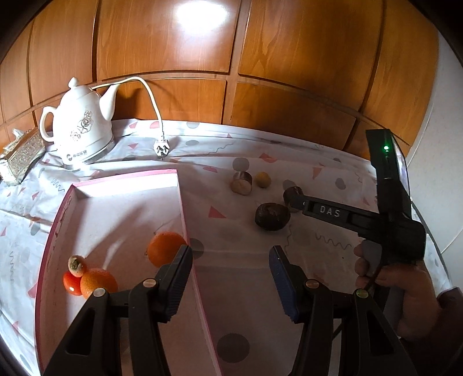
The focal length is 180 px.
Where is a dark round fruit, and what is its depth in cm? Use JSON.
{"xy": [272, 217], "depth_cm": 22.5}
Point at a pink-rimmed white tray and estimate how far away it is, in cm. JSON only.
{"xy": [106, 219], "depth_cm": 19.9}
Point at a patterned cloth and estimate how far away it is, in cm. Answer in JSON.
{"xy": [254, 338], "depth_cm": 13.1}
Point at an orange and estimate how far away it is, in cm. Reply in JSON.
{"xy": [163, 247], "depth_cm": 15.4}
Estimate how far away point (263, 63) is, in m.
0.316
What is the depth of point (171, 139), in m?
0.384
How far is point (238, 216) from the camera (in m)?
0.248
